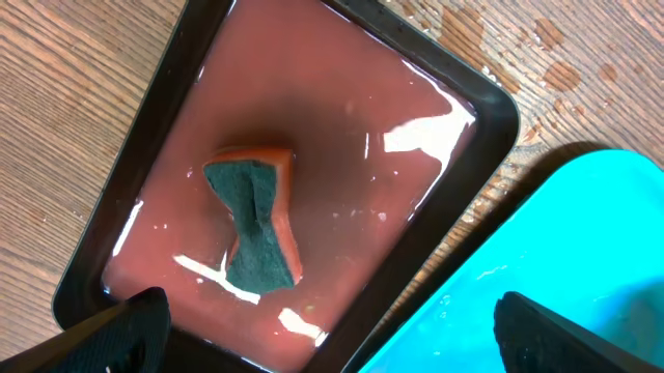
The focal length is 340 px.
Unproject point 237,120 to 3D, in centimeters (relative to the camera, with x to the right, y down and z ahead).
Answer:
(-6.3, -4.3, 21.9)

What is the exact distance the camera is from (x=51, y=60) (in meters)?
0.21

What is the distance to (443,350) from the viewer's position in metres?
0.27

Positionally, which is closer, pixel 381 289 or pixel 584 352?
pixel 584 352

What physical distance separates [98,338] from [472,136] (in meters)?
0.22

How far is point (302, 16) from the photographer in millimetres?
203

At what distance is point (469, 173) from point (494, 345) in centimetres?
15.8

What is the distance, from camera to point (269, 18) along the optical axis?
20.3 centimetres

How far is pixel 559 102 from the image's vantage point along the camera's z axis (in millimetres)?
224

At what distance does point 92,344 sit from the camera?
0.215 feet

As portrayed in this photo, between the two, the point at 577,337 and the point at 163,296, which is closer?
the point at 577,337

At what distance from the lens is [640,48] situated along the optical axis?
21.5 cm

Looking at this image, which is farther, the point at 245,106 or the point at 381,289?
the point at 381,289

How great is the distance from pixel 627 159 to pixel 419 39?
0.17 m

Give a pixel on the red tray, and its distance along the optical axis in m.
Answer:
[342,155], 0.227 m

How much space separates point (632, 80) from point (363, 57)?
0.18 metres

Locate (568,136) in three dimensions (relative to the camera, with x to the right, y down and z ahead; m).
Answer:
(0.162, -0.035, 0.230)

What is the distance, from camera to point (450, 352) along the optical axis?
274mm
